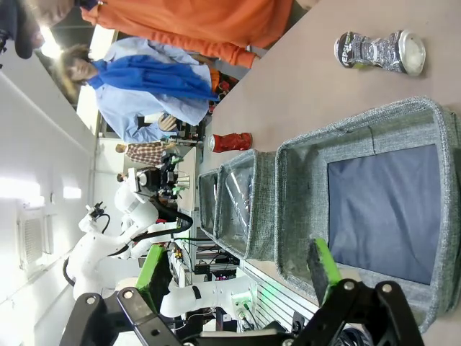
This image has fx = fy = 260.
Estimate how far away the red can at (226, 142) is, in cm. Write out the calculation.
Physical span ≈ 12.6 cm
Edge pixels: (208, 144), (251, 140)
Span in pixels = sqrt((251 - 208)^2 + (144 - 140)^2) = 43 px
Depth = focal length * physical span / span in pixels = 260 * 12.6 / 43 = 76.2 cm
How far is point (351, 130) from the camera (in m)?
0.29
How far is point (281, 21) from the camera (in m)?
0.62
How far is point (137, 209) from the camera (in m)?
0.86
